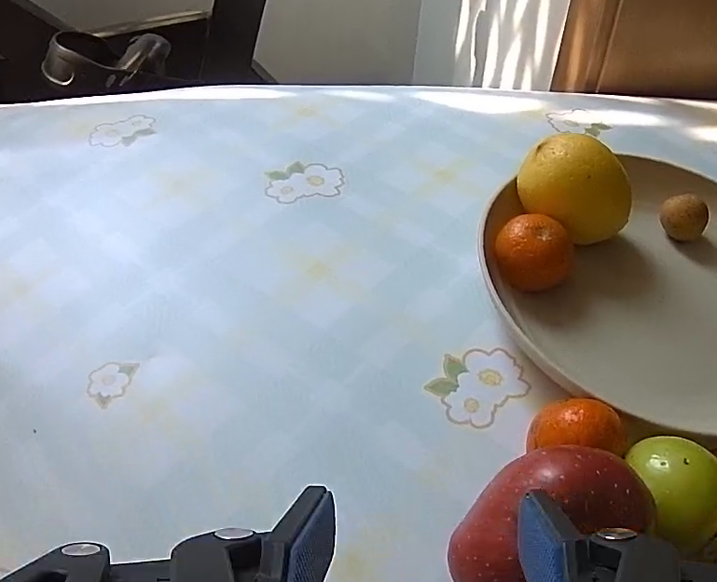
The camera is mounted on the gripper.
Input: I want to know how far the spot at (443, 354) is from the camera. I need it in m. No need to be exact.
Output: Roughly 0.31 meters.
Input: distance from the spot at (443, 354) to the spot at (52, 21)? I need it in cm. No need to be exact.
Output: The distance is about 68 centimeters.
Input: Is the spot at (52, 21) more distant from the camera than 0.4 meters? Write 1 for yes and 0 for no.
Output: 1
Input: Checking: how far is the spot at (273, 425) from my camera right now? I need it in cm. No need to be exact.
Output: I'd say 28 centimeters.
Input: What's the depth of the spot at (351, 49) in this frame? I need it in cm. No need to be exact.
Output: I'd say 114 centimeters.
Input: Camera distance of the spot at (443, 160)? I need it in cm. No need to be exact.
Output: The spot at (443, 160) sits about 42 centimeters away.
